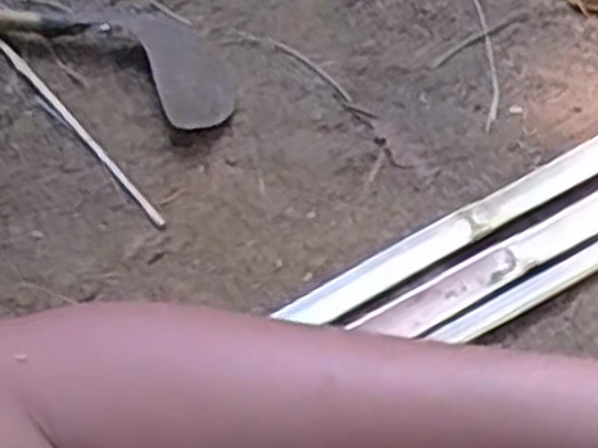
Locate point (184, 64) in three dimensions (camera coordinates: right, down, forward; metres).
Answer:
(-0.119, -0.164, 1.033)

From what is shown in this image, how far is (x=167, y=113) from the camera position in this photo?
3.250 feet

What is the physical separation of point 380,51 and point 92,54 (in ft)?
1.020

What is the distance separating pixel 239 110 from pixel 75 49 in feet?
0.674

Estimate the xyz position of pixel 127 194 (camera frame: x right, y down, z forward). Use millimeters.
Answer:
(-168, -28, 973)

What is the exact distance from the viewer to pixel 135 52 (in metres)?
1.075

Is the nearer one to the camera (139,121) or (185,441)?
(185,441)

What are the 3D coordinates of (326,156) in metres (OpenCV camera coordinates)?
(0.028, -0.067, 0.992)

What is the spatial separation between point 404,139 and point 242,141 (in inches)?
6.47

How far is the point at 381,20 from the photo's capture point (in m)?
1.113

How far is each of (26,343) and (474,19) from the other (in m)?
0.859

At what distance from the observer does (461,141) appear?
1012 mm

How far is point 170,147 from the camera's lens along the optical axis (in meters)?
0.999

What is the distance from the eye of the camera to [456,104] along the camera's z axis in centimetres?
103.9

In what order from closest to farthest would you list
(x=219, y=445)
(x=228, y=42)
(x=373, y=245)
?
(x=219, y=445), (x=373, y=245), (x=228, y=42)

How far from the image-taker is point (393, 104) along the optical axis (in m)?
1.032

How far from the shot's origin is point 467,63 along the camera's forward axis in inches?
42.32

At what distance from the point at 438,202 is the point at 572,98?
0.199 meters

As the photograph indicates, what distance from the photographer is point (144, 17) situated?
3.638ft

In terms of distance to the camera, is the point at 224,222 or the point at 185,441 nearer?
the point at 185,441

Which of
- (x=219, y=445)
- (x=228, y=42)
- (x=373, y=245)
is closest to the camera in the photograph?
(x=219, y=445)

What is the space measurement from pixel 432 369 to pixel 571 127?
744 millimetres

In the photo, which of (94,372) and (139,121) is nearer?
(94,372)
